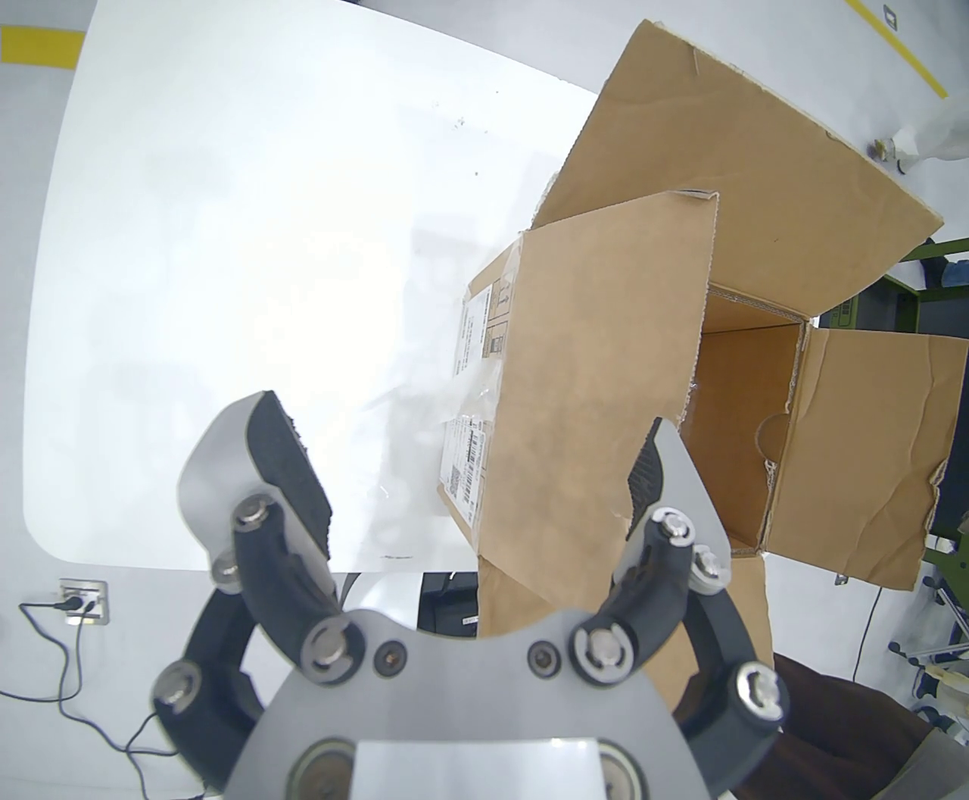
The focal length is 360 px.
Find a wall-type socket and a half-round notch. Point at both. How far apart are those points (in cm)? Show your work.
Wall-type socket: at (88, 597), depth ≈ 81.4 cm
Half-round notch: at (770, 439), depth ≈ 35.2 cm
Offset across the image ≈ 132.5 cm
Depth offset = 81.4 − 35.2 = 46.2 cm
Distance = √(offset across the image² + depth offset²) = √(132.5² + 46.2²) = 140.3 cm
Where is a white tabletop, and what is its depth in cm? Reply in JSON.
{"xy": [250, 266], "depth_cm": 34.4}
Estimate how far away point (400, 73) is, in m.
0.363
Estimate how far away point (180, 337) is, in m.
0.333
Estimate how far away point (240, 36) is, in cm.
31.9
